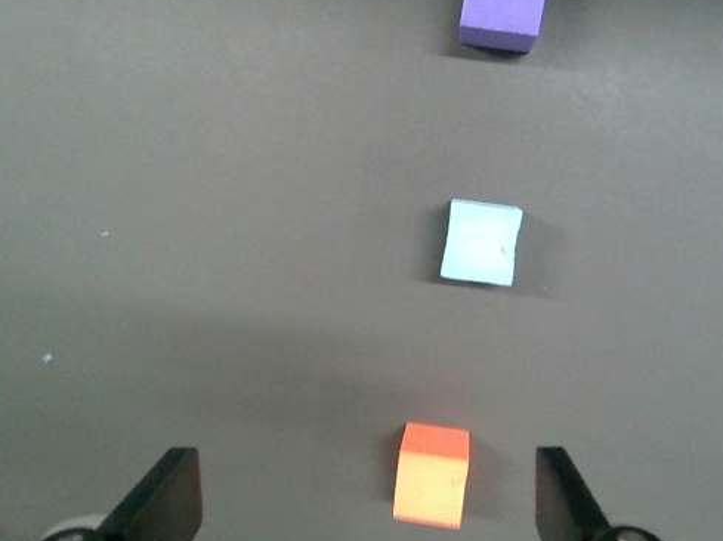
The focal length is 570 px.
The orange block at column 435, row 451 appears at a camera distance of 500 mm.
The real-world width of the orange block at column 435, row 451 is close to 58 mm.
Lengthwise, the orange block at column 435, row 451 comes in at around 84 mm.
